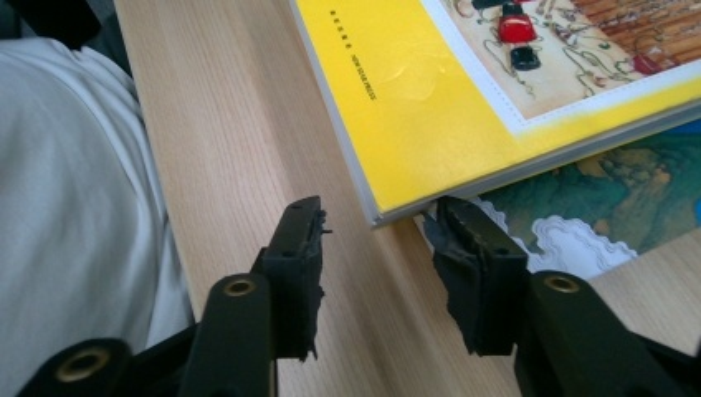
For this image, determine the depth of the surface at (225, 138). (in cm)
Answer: 17.0
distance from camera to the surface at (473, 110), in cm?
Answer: 10.7
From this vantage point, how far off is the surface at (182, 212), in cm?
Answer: 15.9
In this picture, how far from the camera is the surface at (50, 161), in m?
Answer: 0.165
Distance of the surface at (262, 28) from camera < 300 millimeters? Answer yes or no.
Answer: Yes
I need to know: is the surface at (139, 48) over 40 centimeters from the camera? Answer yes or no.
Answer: No
